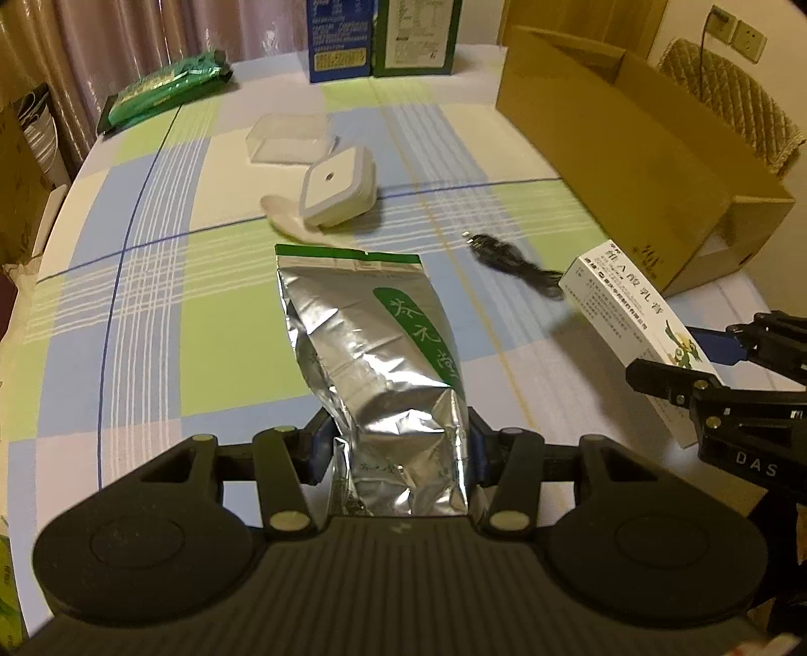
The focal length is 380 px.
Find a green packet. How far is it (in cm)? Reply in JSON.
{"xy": [186, 80], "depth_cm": 39.0}
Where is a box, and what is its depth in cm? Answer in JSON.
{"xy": [413, 33], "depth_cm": 41.3}
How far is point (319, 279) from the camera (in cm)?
14.8
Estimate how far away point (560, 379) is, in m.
0.240
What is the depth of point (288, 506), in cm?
6.5
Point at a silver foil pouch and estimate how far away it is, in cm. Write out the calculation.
Position in the image: (371, 338)
Opposite edges: (312, 391), (458, 362)
Size in pixels = sqrt((458 - 312)^2 + (391 - 362)^2) = 149 px
Real size: about 5.4 cm
Distance from the camera = focal length * real size / size in pixels = 380 * 5.4 / 149 = 13.8 cm
